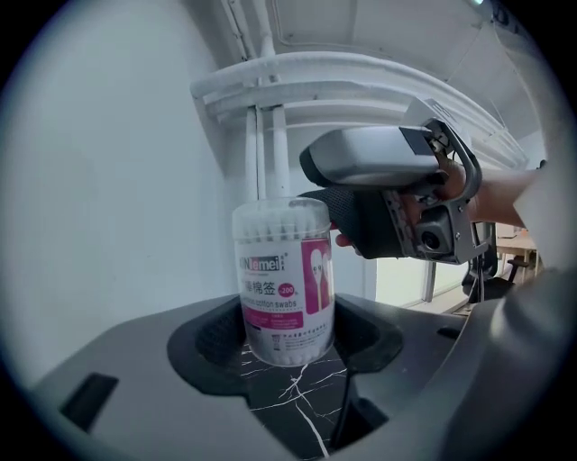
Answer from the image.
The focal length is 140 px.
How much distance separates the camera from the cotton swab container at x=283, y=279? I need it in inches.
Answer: 2.4 in
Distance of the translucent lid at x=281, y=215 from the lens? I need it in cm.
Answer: 6.1 cm
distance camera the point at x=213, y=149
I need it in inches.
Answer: 35.9 in
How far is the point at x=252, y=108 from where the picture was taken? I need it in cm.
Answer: 84.9 cm
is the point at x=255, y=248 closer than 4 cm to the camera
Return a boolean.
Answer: false
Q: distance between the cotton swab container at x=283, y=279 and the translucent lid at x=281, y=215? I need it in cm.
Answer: 2.9 cm
